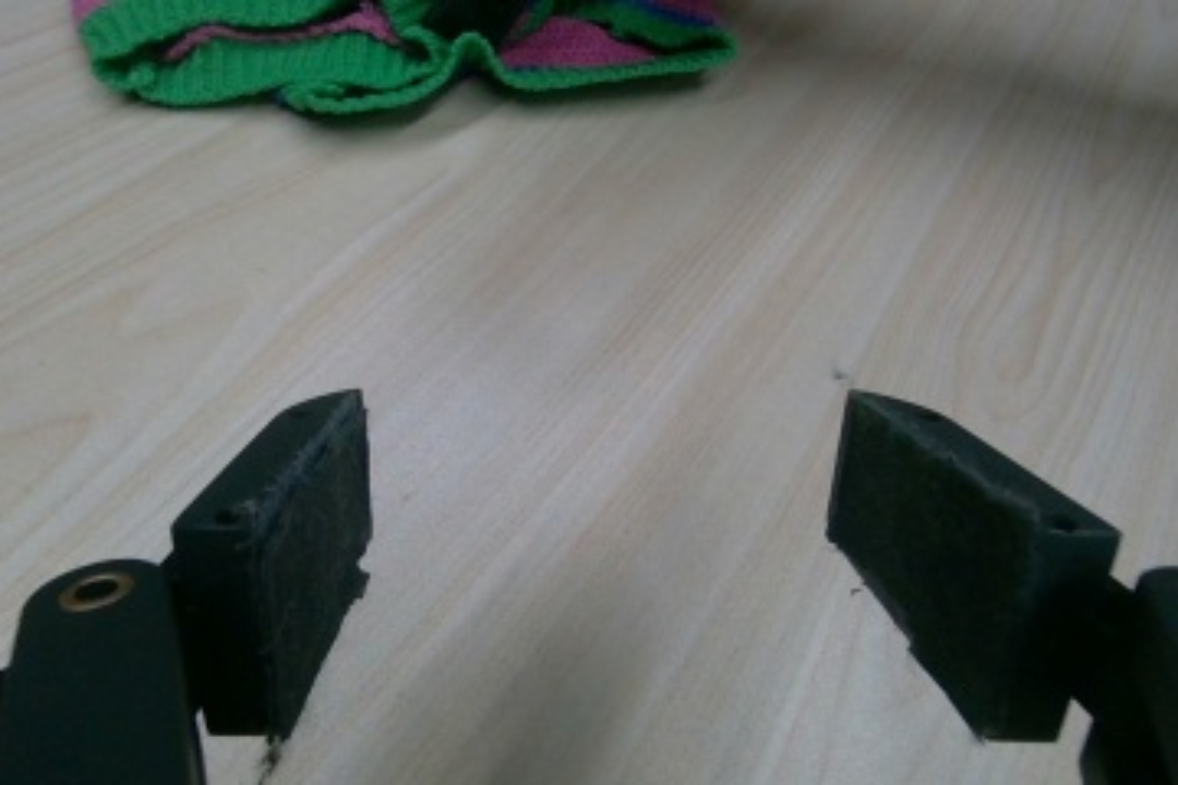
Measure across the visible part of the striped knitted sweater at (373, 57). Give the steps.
Actual span ≈ 19.5 cm
Endpoints: (89, 57), (728, 57)
Span in pixels = 728 - 89 = 639 px
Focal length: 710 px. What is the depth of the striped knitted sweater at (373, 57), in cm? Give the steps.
Distance from the camera = focal length * actual span / span in pixels = 710 * 19.5 / 639 = 21.7 cm
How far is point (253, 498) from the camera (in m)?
0.07
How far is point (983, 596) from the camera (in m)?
0.07
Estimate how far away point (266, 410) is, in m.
0.16
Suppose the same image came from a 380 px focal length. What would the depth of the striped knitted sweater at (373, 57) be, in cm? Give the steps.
Distance from the camera = focal length * actual span / span in pixels = 380 * 19.5 / 639 = 11.6 cm
